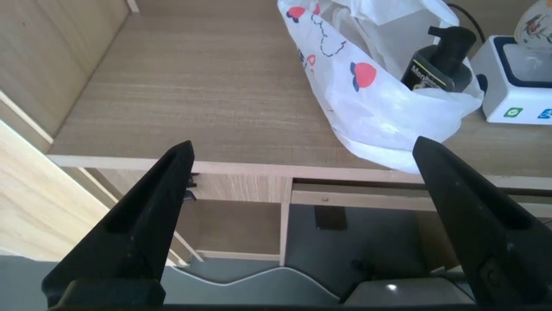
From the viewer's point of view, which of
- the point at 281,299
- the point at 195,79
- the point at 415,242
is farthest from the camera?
the point at 415,242

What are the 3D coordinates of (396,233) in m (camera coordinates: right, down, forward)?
(0.429, 0.261, 1.013)

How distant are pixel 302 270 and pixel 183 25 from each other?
2.594 ft

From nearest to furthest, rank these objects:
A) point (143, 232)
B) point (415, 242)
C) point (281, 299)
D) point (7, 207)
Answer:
point (143, 232), point (7, 207), point (281, 299), point (415, 242)

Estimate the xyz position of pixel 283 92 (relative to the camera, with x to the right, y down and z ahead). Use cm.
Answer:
(0.9, -10.3, 41.8)

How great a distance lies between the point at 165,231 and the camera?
0.098 m

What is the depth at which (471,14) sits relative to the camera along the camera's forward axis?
0.560 m

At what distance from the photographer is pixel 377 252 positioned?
975 mm

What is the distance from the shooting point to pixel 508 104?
14.21 inches

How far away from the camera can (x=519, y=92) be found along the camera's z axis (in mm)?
352

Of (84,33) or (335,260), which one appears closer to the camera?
(84,33)

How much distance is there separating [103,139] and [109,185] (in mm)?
131

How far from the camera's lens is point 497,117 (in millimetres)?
379

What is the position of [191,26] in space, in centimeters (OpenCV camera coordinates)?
(-15.4, -24.4, 50.3)

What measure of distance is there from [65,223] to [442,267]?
1027 mm

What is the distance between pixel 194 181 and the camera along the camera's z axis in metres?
0.418

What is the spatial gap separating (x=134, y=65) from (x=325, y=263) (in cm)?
81.3

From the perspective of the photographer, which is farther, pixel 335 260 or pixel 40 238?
pixel 335 260

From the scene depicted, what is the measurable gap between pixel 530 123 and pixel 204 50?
0.496 metres

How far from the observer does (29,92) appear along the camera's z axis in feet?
1.079

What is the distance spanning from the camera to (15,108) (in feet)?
1.030

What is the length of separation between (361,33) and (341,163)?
256 millimetres

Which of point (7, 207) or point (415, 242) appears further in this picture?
point (415, 242)
